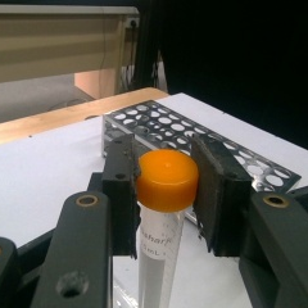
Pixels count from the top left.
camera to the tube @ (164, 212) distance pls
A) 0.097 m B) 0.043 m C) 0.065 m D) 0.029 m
A) 0.097 m

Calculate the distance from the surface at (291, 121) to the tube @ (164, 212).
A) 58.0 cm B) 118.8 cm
B) 118.8 cm

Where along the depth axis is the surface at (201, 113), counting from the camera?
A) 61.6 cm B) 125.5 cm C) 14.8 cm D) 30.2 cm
A) 61.6 cm

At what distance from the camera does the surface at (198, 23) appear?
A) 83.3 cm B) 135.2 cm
B) 135.2 cm

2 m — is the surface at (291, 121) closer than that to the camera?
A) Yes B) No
A) Yes

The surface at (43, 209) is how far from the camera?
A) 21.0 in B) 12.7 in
B) 12.7 in

